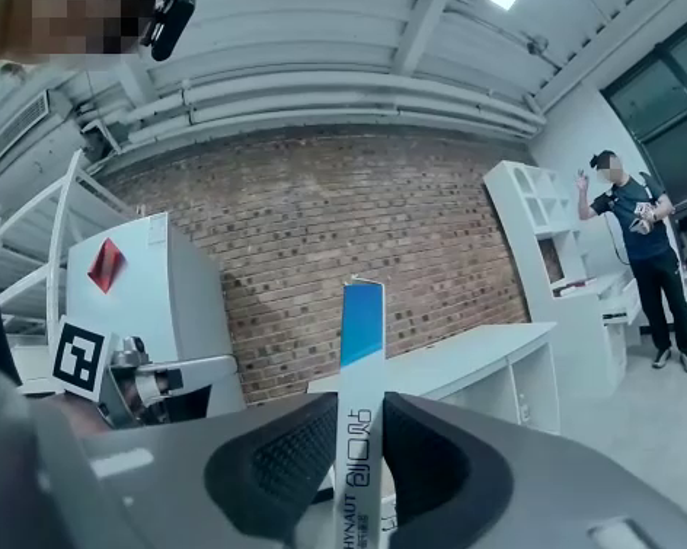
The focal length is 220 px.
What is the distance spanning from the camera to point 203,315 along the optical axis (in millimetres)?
846

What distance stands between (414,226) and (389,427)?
1.539 metres

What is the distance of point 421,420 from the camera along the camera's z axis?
70 mm

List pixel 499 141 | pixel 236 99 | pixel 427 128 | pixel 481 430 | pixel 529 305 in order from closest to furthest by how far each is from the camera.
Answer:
pixel 481 430 < pixel 236 99 < pixel 529 305 < pixel 427 128 < pixel 499 141

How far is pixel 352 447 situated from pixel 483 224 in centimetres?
197.9

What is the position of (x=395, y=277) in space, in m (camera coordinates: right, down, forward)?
(0.331, 0.017, 1.381)

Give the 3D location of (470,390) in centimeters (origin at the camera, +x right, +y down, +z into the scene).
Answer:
(66.2, 61.2, 94.9)

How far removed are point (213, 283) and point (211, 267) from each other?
85 mm

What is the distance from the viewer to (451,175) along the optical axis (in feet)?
5.527

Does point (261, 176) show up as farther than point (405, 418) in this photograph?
Yes

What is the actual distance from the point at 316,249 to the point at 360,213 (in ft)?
1.292

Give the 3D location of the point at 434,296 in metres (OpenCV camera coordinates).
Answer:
(0.608, 0.143, 1.386)

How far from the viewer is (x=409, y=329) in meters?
1.309

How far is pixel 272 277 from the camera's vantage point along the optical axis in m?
1.276

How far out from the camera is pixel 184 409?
0.642 ft

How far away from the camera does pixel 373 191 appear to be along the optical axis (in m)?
1.516

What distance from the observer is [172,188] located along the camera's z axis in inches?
52.03

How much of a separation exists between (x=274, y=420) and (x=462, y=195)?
200.6 cm

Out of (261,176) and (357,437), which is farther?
(261,176)

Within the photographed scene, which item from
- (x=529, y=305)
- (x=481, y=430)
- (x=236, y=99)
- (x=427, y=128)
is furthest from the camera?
(x=427, y=128)

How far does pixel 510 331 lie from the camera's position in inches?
38.41

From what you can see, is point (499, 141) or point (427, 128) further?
point (499, 141)

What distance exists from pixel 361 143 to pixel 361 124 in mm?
238
